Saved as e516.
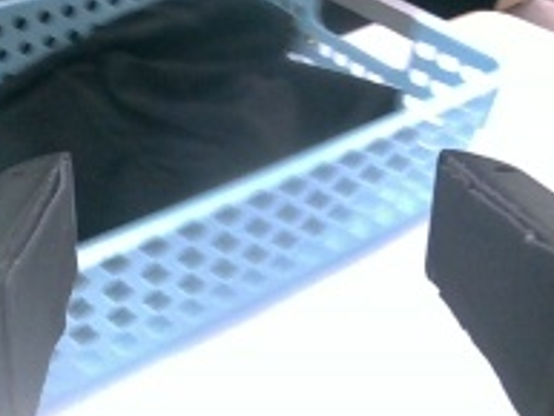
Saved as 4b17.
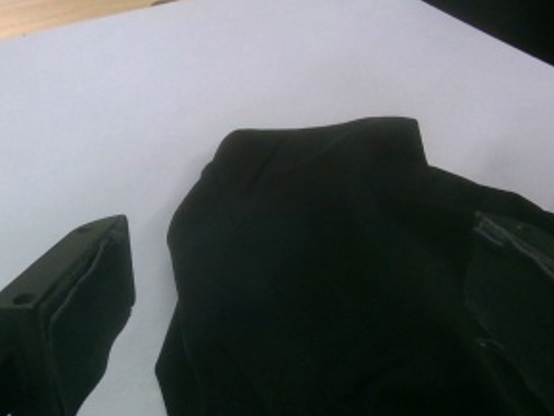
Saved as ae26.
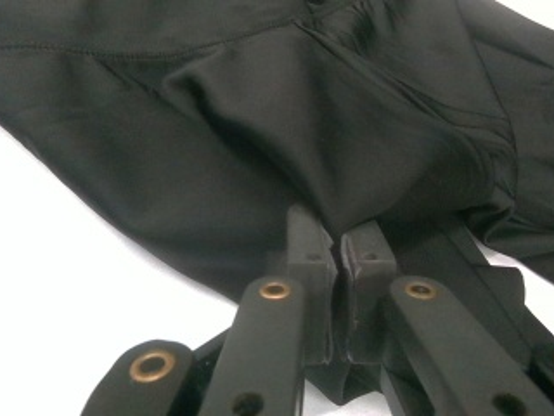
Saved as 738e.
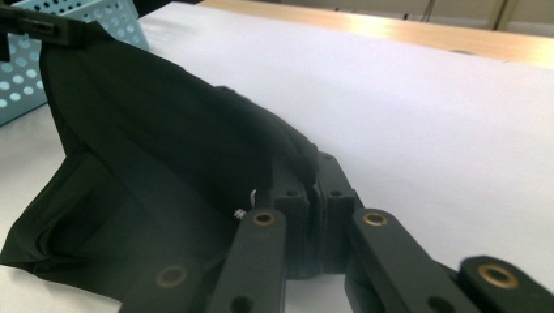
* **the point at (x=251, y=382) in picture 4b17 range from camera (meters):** 0.161
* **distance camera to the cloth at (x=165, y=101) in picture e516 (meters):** 0.360
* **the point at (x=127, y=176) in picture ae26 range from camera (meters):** 0.132
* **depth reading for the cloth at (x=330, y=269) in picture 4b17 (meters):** 0.197
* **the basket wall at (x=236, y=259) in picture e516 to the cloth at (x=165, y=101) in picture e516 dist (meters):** 0.147
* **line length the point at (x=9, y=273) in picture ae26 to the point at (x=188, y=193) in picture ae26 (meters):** 0.064
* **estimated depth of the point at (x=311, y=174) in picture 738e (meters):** 0.094
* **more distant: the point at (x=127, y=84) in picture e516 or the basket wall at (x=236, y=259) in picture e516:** point at (x=127, y=84) in picture e516
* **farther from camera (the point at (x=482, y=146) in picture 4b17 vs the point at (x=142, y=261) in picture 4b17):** point at (x=482, y=146) in picture 4b17
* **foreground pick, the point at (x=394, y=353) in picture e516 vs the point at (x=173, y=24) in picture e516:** point at (x=394, y=353) in picture e516
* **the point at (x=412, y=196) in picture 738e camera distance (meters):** 0.184
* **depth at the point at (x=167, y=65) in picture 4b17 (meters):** 0.306
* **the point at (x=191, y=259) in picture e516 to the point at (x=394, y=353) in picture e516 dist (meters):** 0.101
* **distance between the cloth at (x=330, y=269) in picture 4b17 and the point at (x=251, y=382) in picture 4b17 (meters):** 0.064
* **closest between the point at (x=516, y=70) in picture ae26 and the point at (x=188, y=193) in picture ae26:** point at (x=188, y=193) in picture ae26
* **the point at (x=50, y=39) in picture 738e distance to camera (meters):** 0.248
